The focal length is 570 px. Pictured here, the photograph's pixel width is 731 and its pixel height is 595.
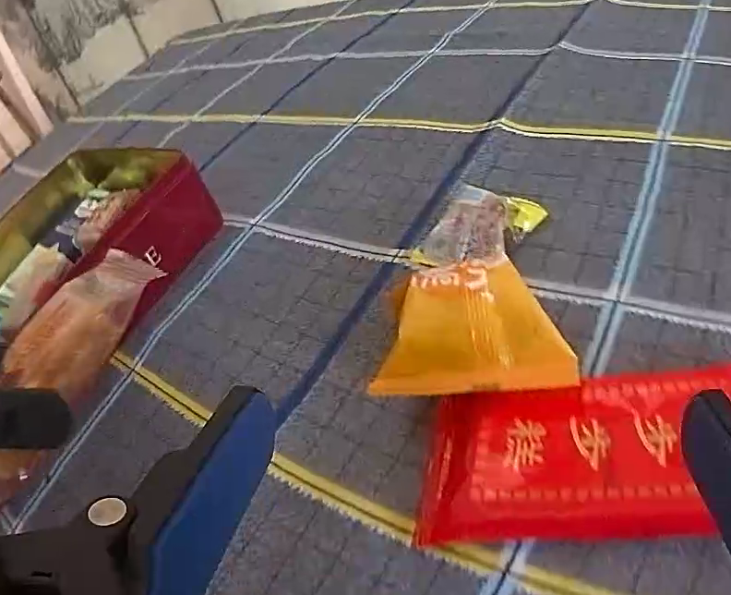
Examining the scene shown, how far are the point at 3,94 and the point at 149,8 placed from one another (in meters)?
1.214

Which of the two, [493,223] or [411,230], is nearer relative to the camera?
[493,223]

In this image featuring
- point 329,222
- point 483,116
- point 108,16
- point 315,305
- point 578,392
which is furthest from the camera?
point 108,16

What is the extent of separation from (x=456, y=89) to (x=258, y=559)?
0.315m

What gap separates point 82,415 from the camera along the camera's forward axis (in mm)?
265

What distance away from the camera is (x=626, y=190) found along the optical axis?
24.1cm

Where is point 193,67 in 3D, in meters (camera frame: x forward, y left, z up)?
(0.654, 0.227, 0.279)

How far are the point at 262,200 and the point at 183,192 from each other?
0.172 feet

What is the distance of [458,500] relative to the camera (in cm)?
16.1

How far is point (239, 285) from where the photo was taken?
292 mm

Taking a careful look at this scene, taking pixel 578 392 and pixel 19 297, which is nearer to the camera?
pixel 578 392

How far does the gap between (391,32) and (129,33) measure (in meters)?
1.191

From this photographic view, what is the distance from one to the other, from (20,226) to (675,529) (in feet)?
1.493

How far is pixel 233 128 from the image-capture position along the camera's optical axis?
1.474ft

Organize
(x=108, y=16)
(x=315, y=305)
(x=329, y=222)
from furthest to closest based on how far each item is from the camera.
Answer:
(x=108, y=16) > (x=329, y=222) > (x=315, y=305)

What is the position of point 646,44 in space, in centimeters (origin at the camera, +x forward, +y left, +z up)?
(33.4, -19.3, 17.7)

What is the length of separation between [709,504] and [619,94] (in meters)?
0.283

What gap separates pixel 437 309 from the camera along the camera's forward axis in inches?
7.18

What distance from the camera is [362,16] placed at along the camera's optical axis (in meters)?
0.568

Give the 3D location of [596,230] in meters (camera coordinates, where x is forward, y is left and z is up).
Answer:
(0.231, -0.100, 0.028)

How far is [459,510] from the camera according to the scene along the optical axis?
0.524 feet

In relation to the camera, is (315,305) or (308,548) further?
(315,305)

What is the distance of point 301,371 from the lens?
0.773 feet
